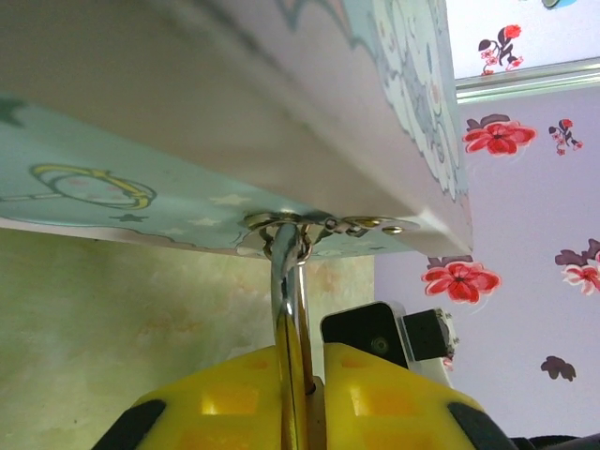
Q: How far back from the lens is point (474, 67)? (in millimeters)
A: 664
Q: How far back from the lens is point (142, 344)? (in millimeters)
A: 121
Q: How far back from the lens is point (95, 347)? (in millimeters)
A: 104
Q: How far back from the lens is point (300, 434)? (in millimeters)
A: 68
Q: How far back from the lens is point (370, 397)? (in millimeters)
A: 70
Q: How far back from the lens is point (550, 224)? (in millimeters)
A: 598
